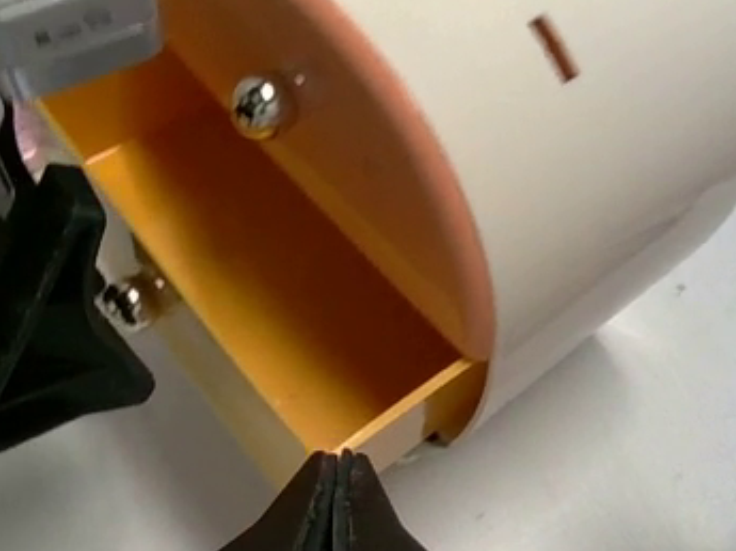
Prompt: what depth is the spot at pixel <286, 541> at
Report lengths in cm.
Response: It's about 9.8 centimetres away.

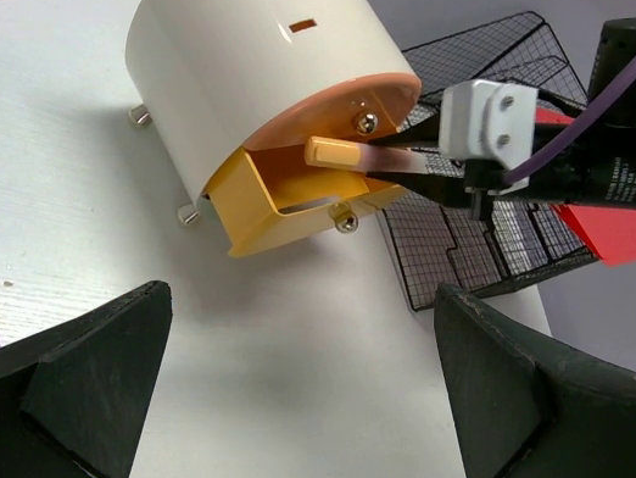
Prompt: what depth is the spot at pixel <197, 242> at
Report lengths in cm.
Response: It's about 51.4 centimetres away.

